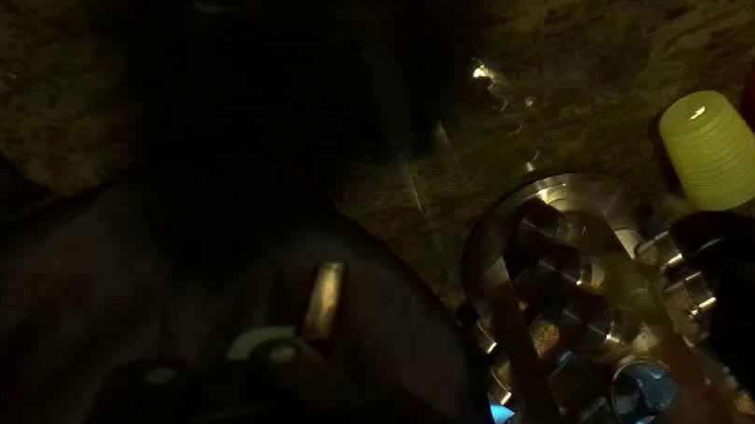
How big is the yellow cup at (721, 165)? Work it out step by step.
True size ≈ 10.5 cm
Edges: (679, 98), (745, 203)
Size in the image = √((745 - 679)² + (203 - 98)²) = 124 px
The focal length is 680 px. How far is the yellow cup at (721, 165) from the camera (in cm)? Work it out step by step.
Distance from the camera = focal length · true size / size in the image = 680 · 10.5 / 124 = 57.6 cm
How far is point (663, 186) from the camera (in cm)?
65.2
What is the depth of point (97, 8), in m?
0.489
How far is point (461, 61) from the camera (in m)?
0.550
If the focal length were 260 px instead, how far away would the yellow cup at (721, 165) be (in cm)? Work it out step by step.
Distance from the camera = focal length · true size / size in the image = 260 · 10.5 / 124 = 22.0 cm
